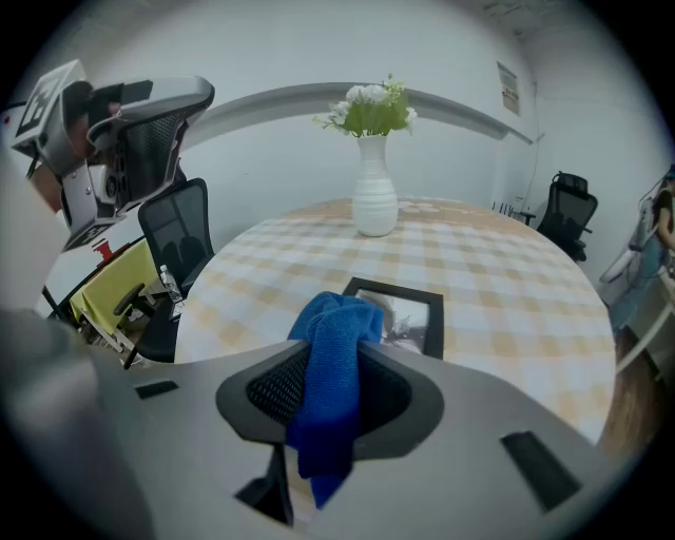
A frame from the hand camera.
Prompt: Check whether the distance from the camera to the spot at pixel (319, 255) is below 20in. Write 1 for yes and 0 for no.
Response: 1

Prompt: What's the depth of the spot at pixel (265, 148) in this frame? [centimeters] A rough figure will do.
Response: 92cm

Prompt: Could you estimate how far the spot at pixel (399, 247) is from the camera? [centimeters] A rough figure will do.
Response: 29cm

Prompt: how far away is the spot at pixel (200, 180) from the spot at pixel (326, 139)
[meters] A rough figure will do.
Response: 0.85m

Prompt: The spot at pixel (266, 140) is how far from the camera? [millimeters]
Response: 893mm

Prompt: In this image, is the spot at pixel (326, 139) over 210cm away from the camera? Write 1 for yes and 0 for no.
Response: 0

